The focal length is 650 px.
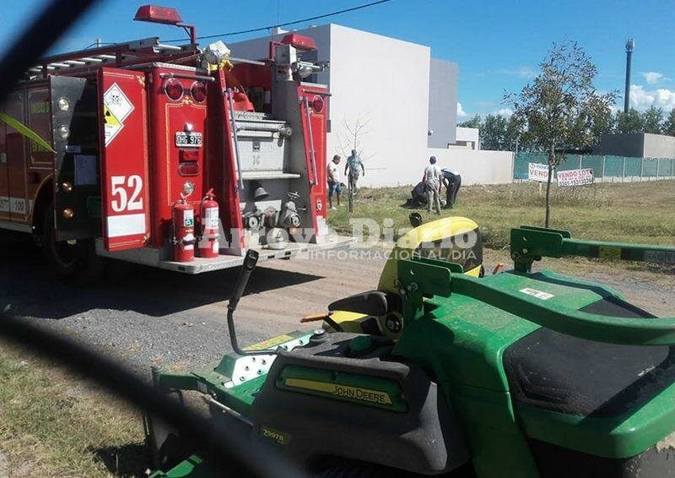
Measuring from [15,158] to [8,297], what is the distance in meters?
1.83

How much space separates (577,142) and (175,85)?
8.08m

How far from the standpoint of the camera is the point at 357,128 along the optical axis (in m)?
31.6

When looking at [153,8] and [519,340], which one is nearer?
[519,340]

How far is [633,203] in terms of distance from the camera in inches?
981

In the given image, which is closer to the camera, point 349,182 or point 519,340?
point 519,340

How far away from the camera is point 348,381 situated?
2273 millimetres

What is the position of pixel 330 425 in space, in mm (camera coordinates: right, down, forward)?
(-26, 662, 2295)

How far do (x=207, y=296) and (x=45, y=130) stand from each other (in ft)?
8.76

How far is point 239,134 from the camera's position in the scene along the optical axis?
7.83m

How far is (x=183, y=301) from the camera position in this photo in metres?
7.73

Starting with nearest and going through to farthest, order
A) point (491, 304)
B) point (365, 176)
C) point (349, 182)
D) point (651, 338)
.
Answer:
point (651, 338), point (491, 304), point (349, 182), point (365, 176)

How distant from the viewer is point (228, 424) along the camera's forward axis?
123 inches

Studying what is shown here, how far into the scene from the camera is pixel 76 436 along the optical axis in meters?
3.83

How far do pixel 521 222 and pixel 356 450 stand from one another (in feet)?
46.6

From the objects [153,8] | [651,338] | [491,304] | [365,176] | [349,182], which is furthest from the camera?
[365,176]

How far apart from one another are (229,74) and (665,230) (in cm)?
1055

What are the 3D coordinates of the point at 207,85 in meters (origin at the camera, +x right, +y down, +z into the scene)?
(-1.49, -1.76, 7.43)

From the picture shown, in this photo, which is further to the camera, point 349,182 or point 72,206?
point 349,182

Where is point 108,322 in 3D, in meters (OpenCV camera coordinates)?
(-2.40, 0.87, 6.76)

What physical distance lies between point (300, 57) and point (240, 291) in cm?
696

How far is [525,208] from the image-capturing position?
20.6 metres

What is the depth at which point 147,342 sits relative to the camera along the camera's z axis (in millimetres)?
6023
